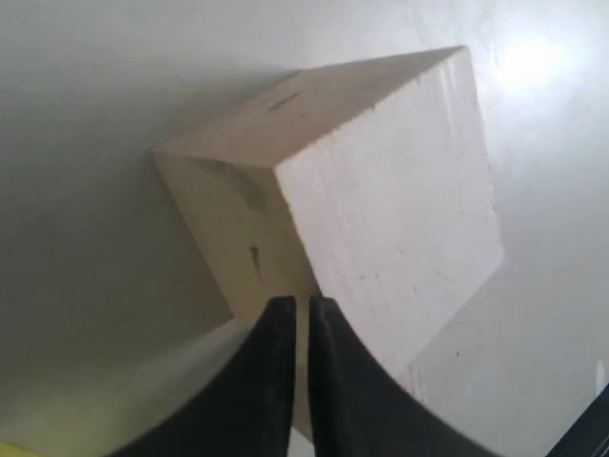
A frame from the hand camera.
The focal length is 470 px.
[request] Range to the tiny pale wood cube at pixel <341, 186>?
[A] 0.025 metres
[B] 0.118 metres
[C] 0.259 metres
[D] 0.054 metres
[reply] [B] 0.118 metres
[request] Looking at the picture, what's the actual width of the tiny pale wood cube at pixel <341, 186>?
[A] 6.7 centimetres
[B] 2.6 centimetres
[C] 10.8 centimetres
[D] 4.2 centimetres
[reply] [C] 10.8 centimetres
